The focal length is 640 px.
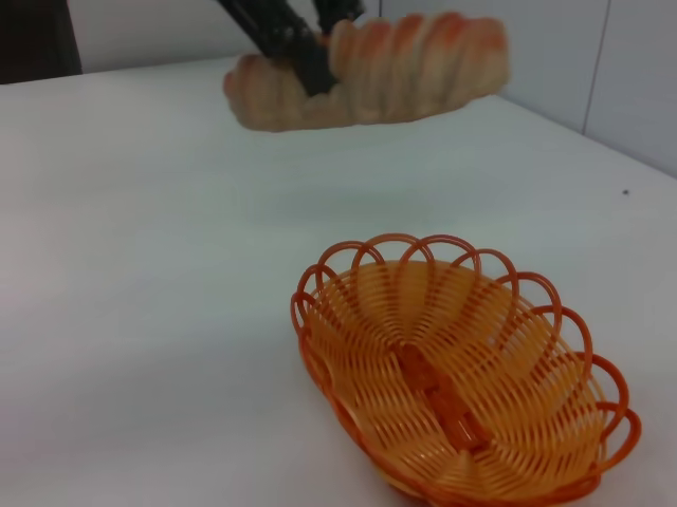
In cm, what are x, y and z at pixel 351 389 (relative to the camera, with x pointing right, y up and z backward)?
(0.3, -6.2, -29.3)

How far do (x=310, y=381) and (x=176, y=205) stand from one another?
0.747ft

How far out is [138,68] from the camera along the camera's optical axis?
834 mm

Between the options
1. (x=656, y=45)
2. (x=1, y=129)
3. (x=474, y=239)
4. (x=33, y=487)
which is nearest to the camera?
(x=33, y=487)

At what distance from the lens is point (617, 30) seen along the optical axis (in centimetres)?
55.3

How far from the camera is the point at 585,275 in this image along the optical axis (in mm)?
401

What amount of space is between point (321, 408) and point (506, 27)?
1.723 feet

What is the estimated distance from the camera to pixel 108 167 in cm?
55.4

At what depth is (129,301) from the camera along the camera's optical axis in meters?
0.381

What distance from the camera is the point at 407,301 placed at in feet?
1.120

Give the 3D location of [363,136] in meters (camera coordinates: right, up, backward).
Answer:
(0.017, 0.114, -0.614)

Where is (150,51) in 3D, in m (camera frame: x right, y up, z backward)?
(-0.250, 0.262, -0.830)

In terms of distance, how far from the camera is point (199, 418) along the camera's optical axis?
300mm

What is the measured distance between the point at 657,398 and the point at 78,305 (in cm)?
31.5

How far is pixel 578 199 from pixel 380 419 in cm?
29.2

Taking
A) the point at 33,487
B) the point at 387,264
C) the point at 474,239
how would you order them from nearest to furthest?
the point at 33,487, the point at 387,264, the point at 474,239

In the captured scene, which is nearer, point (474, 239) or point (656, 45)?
point (474, 239)

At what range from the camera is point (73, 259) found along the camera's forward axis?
0.423 meters

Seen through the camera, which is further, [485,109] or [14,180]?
[485,109]

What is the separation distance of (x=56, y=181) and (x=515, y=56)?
46.6 cm

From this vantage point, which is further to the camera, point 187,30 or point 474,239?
point 187,30

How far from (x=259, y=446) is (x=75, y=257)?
21.6 centimetres

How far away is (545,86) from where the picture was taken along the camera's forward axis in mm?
648
